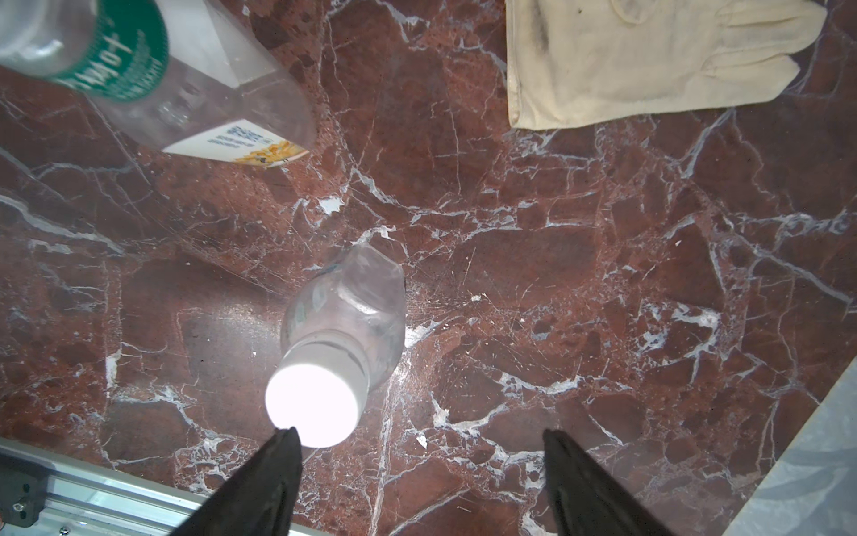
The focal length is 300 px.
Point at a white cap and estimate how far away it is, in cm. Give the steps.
Position in the image: (317, 391)
Opposite edges: (279, 367), (359, 419)
Apparent span = sqrt((359 - 279)^2 + (419 - 367)^2) = 95 px
Physical span ≈ 3.7 cm
Distance = focal length * physical span / apparent span = 300 * 3.7 / 95 = 11.7 cm
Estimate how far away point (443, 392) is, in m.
0.315
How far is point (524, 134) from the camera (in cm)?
26.0
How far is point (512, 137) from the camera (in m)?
0.260
